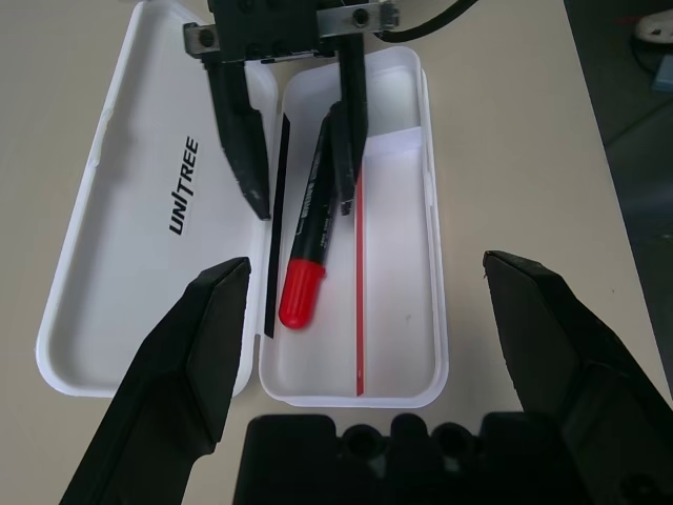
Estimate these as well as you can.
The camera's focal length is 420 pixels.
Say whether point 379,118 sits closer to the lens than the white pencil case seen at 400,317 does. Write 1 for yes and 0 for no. 0
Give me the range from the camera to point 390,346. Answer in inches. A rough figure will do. Maybe 8 inches.
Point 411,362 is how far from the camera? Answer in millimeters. Approximately 185 millimeters.
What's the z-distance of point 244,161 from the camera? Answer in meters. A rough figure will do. 0.19 meters, roughly.
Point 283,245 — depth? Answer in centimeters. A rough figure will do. Depth: 22 centimeters.
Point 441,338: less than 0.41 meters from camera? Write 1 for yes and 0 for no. 1
